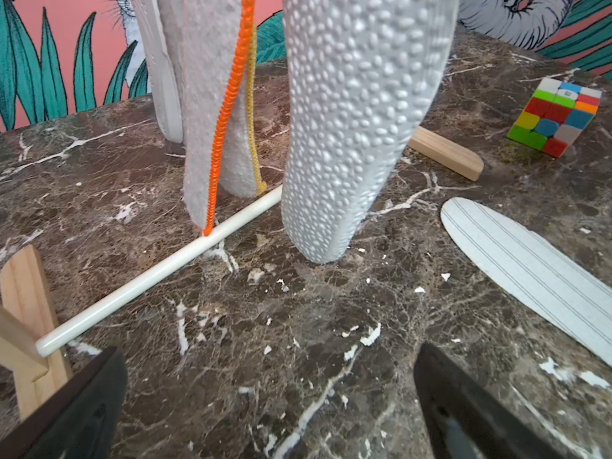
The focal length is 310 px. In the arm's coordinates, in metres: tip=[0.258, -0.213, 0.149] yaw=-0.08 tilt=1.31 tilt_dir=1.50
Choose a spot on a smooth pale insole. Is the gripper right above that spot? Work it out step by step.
Smooth pale insole: pixel (534, 271)
Where the gripper would land: (276, 455)
Gap right in the image ~ 0.221 m
Gap up in the image ~ 0.110 m
Image right, in the arm's axes = (cos(yaw), sin(yaw)) = (cos(-0.08), sin(-0.08)) = (0.997, -0.080)
Image up, in the arm's axes = (-sin(yaw), cos(yaw)) = (0.080, 0.997)
Move = gap right * image right + gap up * image up = 0.221 * (0.997, -0.080) + 0.110 * (0.080, 0.997) = (0.229, 0.092) m
New position = tip + move = (0.258, -0.213) + (0.229, 0.092) = (0.487, -0.121) m
Distance to move = sqrt(0.229**2 + 0.092**2) = 0.247 m
Lined up (within 0.02 m)? 0.247 >= 0.02, so no
